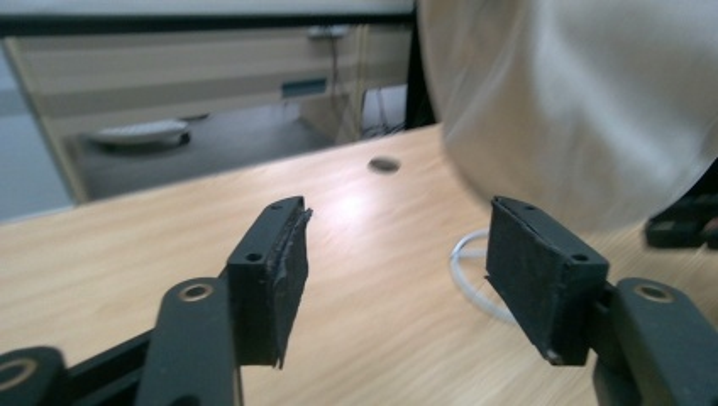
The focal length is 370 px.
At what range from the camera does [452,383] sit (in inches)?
11.23

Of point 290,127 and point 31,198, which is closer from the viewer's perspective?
point 31,198

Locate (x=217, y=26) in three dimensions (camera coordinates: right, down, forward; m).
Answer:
(-0.391, -0.489, 1.008)

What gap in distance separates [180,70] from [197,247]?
1143 mm

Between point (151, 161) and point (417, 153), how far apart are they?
152.2 cm

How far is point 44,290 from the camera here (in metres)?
0.330

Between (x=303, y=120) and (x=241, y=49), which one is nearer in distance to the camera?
(x=241, y=49)

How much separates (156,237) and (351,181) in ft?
0.835

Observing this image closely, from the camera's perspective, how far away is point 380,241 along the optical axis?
42.2 cm

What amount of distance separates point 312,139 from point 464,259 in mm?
1701

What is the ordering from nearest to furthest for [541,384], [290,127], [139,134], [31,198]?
1. [541,384]
2. [31,198]
3. [139,134]
4. [290,127]

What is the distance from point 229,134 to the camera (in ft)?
6.549

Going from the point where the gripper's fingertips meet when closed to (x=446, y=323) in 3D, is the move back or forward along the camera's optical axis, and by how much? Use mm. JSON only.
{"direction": "forward", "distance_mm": 225}

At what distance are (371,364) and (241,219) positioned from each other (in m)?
0.235

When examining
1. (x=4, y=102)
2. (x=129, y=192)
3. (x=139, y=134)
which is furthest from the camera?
(x=139, y=134)

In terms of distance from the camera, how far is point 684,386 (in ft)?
0.151

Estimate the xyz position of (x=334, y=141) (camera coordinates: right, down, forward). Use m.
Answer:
(-0.133, -0.332, 1.971)

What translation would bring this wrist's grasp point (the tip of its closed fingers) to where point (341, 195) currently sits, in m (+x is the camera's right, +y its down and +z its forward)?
(-0.029, -0.006, 0.388)

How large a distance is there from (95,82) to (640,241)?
1469 millimetres

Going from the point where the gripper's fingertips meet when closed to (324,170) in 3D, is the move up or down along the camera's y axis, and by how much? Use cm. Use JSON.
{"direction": "up", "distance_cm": 4.5}

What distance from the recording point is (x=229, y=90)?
1.426m

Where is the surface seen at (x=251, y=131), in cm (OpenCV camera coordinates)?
(-60.4, -40.5, 205.7)

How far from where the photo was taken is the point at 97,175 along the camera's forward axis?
5.164 ft

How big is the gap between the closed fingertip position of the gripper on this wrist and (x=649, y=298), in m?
0.067

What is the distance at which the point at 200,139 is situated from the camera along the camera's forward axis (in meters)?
1.922

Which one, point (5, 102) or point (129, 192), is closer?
point (5, 102)

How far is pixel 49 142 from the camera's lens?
1.167 m
